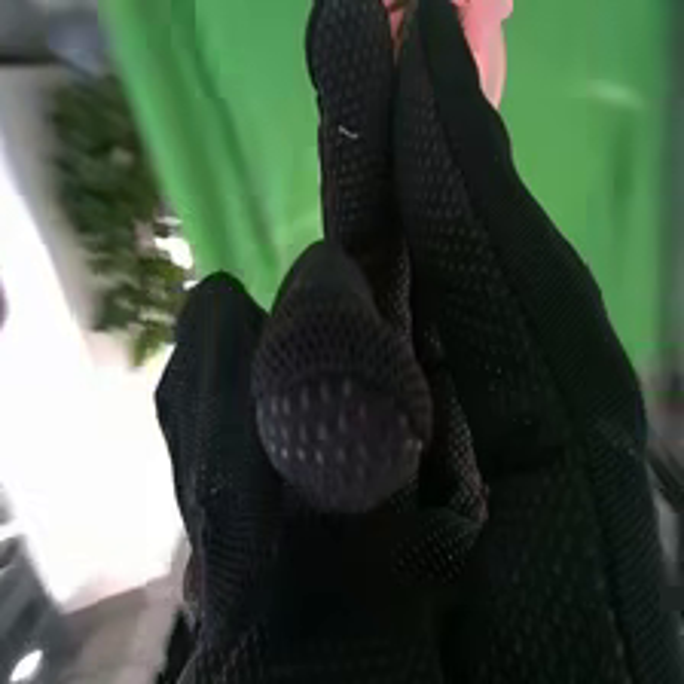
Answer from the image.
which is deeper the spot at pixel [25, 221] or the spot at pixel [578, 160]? spot at pixel [25, 221]
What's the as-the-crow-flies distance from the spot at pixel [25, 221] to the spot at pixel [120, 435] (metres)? 0.97
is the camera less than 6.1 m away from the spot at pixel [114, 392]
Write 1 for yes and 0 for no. 1
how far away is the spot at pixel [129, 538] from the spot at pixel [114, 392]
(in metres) 0.71
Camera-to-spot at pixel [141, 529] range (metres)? 2.70
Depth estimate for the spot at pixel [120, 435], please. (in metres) 2.53
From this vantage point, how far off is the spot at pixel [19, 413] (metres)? 2.41
